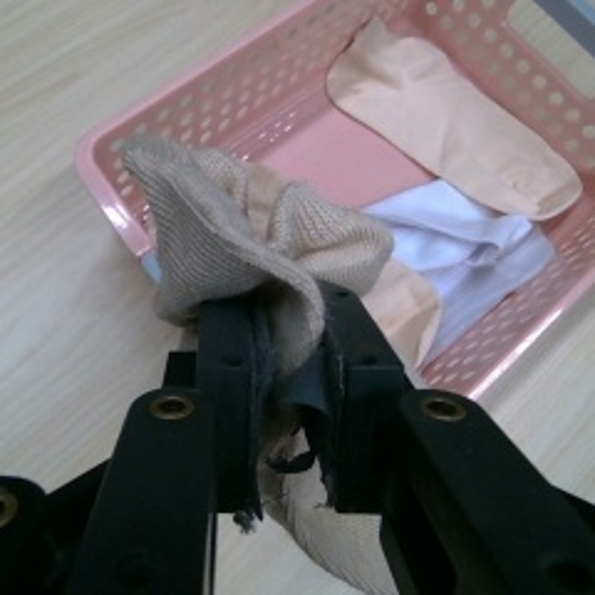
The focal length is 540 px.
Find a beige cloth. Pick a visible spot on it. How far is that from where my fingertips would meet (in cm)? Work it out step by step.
Where the fingertips would meet: at (277, 328), depth ≈ 11.2 cm
Beige cloth: at (397, 88), depth ≈ 37.3 cm
Ahead = object depth − fingertip depth = 37.3 − 11.2 = 26.1 cm
Right of the fingertips ≈ 11.0 cm
Down from the fingertips ≈ -15.2 cm
Total distance = √(ahead² + right² + down²) = √(26.1² + 11.0² + (-15.2)²) = 32.1 cm
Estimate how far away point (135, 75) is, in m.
0.366
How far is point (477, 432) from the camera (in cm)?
6.8
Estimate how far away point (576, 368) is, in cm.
34.0
